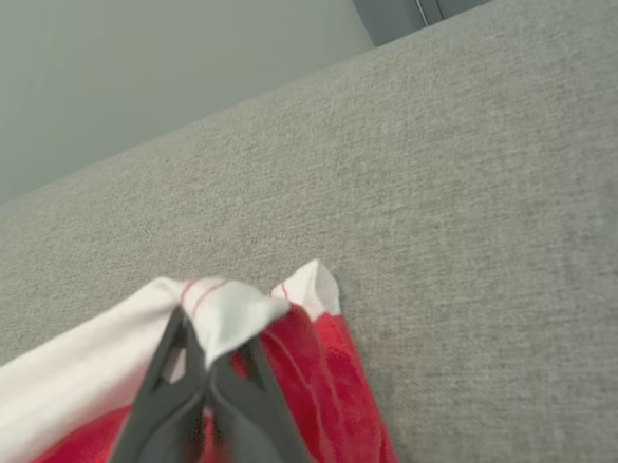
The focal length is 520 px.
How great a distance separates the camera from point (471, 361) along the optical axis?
13.3cm

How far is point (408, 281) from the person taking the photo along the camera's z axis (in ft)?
0.501

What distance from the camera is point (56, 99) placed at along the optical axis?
2.027ft

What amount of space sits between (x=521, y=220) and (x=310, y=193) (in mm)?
69

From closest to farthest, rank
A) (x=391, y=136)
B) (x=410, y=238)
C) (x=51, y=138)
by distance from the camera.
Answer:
(x=410, y=238) → (x=391, y=136) → (x=51, y=138)

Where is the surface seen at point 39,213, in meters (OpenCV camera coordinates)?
(-0.164, -0.012, 0.298)

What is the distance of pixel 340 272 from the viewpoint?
0.539 feet

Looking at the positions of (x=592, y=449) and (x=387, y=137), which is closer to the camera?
(x=592, y=449)

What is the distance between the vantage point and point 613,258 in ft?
0.441

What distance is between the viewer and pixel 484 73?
19.1cm

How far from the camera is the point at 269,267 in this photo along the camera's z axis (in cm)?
17.8

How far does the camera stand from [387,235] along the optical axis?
0.544ft

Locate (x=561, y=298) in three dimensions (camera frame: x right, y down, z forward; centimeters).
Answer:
(5.7, 1.6, 13.4)

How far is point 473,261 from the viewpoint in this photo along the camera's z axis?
0.149 m

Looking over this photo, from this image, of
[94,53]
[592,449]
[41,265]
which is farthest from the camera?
[94,53]

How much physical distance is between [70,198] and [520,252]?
0.786ft

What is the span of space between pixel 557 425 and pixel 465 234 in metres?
0.054

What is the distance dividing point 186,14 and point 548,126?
0.447 metres

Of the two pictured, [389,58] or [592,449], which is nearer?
[592,449]

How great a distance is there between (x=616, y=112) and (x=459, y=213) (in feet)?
0.152

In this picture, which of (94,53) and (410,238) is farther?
(94,53)

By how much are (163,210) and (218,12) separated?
36.1 cm

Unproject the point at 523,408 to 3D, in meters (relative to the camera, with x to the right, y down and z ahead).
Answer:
(0.046, 0.039, 0.123)
